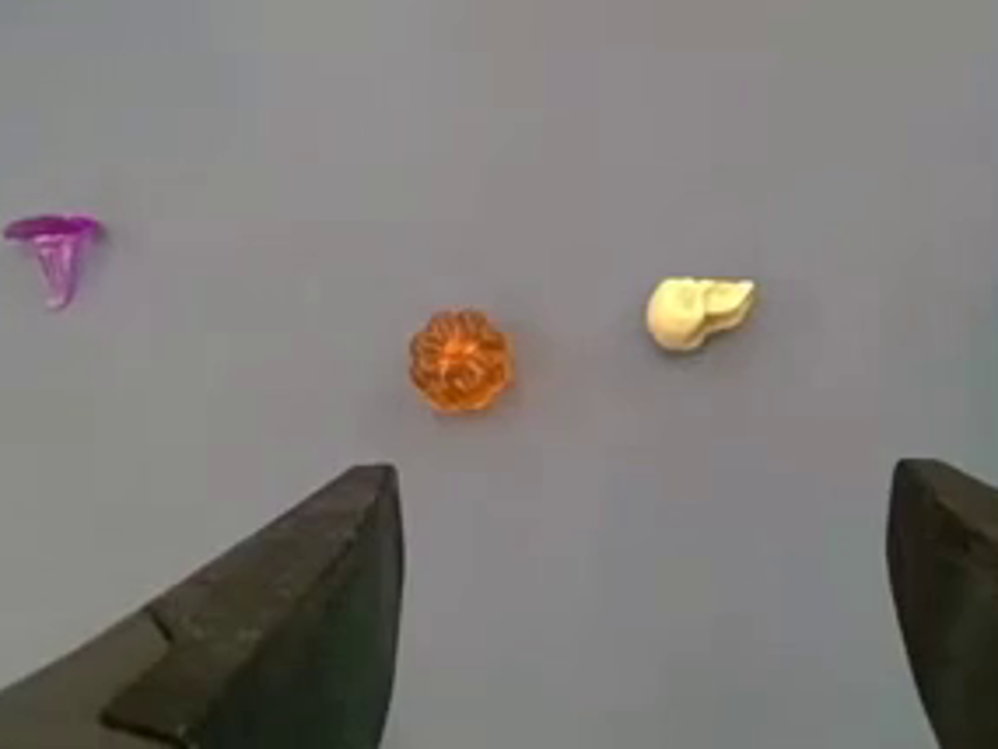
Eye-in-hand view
**If this photo were mirrored horizontally, which would appear on the right, the orange pumpkin-like bead seen at column 460, row 348 or the beige skull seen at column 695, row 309?**
The orange pumpkin-like bead

**To push the beige skull out of the shot without it ever being centred, should the camera turn left or right?**
Left

